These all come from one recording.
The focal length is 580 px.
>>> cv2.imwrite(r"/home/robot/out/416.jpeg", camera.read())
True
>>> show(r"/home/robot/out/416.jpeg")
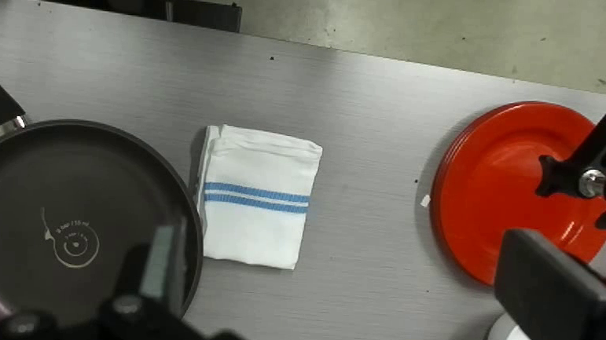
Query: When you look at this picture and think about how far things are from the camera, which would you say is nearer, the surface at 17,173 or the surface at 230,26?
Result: The surface at 17,173.
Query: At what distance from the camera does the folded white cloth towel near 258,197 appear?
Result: Roughly 71.3 cm.
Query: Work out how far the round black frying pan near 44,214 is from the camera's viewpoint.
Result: Roughly 65.9 cm.
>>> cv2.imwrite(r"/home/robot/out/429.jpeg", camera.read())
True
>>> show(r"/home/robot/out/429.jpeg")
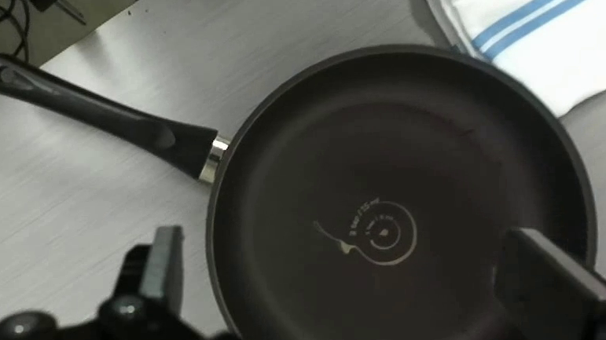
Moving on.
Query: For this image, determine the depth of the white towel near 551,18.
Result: Roughly 49.9 cm.
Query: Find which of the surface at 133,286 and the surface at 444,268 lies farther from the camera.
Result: The surface at 444,268.
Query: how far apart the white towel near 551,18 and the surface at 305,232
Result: Roughly 26.4 cm.
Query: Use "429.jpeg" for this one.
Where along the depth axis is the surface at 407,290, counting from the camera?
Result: Roughly 50.0 cm.
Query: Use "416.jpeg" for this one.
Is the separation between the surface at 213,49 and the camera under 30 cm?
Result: No.
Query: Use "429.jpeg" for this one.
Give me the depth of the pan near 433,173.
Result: Roughly 50.3 cm.
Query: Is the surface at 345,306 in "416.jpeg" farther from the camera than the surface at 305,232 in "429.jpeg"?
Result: Yes.
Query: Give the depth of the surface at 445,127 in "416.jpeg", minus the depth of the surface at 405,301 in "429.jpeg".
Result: 28.8 cm.
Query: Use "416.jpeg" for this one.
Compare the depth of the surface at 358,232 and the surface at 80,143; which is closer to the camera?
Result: The surface at 80,143.
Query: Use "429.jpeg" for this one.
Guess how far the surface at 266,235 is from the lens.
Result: Roughly 48.5 cm.
